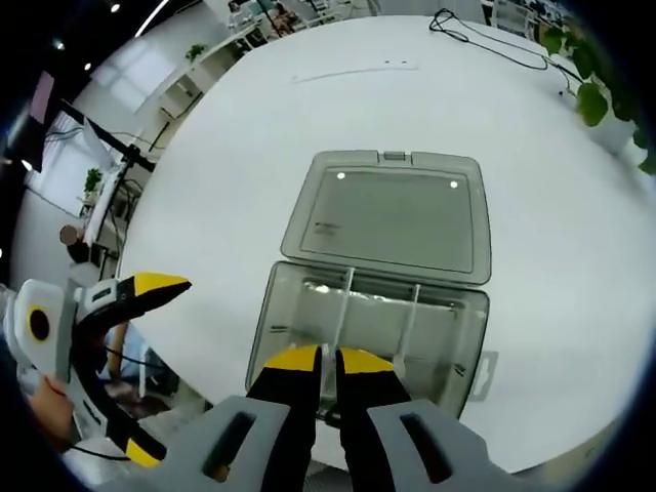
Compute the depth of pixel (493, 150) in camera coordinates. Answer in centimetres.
approx. 18 centimetres
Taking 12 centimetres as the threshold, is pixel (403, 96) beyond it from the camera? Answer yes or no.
yes
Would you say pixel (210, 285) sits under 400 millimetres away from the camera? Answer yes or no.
yes
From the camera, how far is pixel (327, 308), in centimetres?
approx. 19 centimetres
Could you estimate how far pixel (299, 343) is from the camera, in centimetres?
approx. 18 centimetres
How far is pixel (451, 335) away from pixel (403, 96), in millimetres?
approx. 305 millimetres
